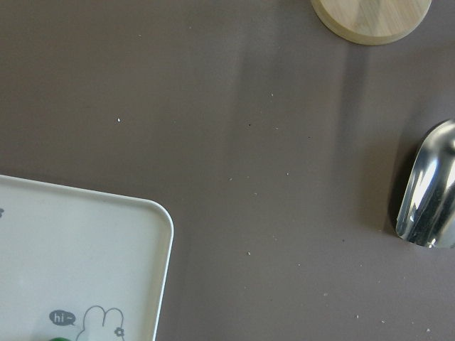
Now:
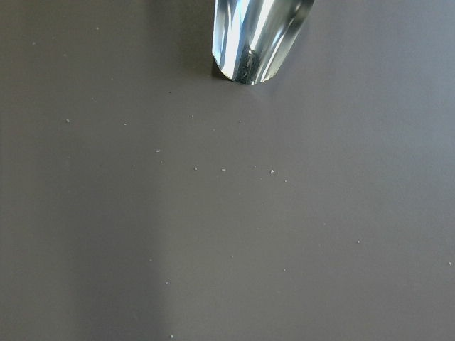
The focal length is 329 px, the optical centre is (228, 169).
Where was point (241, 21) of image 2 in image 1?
[423, 192]
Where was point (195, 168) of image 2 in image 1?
[356, 316]
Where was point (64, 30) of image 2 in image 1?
[258, 171]
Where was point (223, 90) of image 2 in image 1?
[391, 245]
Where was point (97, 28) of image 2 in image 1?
[286, 173]
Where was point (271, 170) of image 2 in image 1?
[427, 329]
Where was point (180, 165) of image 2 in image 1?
[344, 311]
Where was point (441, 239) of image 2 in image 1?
out of view
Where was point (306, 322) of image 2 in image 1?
out of view
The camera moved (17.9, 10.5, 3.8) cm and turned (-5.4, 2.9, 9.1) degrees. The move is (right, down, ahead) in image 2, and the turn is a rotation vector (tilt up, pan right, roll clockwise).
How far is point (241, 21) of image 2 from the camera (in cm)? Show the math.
In image 1: (423, 192)
Lens distortion: small
With the camera's turn undone = (423, 192) rotated by (5.4, -2.9, -9.1) degrees = (400, 132)
Shift in x = 400 - 241 = 159 px
Pixels from centre = 400 - 228 = 172 px
Depth = (focal length * move right - pixels from centre * move ahead) / shift = (329 * 17.9 - 172 * 3.8) / 159 = (5889.1 - 653.6) / 159 = 5235.5 / 159 = 32.9 cm
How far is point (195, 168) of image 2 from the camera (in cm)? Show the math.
In image 1: (356, 316)
Lens distortion: small
With the camera's turn undone = (356, 316) rotated by (5.4, -2.9, -9.1) degrees = (351, 259)
Shift in x = 351 - 195 = 156 px
Pixels from centre = 351 - 228 = 123 px
Depth = (focal length * move right - pixels from centre * move ahead) / shift = (329 * 17.9 - 123 * 3.8) / 156 = (5889.1 - 467.4) / 156 = 5421.7 / 156 = 34.8 cm
